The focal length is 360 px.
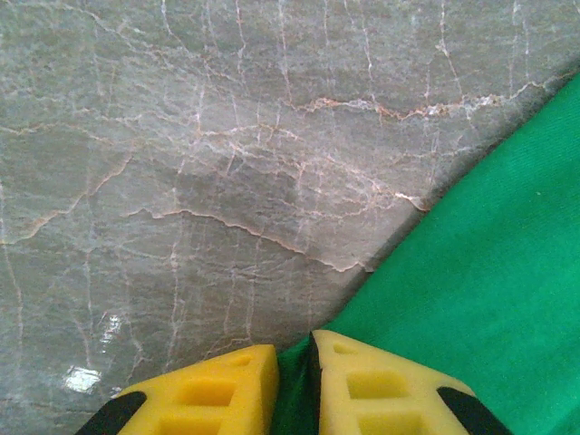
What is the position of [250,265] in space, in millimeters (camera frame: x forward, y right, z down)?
(92, -9, 12)

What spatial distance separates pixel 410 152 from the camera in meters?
0.096

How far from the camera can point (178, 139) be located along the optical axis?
0.290ft

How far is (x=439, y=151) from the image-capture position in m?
0.098

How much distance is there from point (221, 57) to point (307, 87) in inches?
0.90

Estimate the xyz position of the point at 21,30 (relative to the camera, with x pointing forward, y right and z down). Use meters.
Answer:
(0.082, -0.061, -0.044)

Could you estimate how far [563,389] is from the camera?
0.099 m

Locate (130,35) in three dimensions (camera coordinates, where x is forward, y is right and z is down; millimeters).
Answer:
(85, -37, -44)

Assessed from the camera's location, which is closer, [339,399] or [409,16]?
[339,399]

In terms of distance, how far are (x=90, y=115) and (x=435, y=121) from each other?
89 mm

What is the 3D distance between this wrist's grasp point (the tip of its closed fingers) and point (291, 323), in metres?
0.007

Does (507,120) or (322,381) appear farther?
(507,120)

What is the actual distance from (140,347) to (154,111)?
2.33 inches

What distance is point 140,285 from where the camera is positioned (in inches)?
3.51

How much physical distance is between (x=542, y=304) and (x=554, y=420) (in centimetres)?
3.5

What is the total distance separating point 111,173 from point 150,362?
4.9 centimetres

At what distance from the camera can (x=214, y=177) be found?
0.295 feet

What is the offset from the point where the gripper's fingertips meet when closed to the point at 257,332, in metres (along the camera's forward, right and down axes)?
(0.000, -0.008, -0.005)

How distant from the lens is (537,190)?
9.4cm

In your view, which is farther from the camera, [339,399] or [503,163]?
[503,163]

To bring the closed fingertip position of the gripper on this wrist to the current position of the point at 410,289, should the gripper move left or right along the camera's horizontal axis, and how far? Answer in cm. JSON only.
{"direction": "right", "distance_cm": 3.1}

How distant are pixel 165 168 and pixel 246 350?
0.048m

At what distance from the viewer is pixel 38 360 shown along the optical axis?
0.087 meters

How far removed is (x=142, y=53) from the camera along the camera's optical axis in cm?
8.6
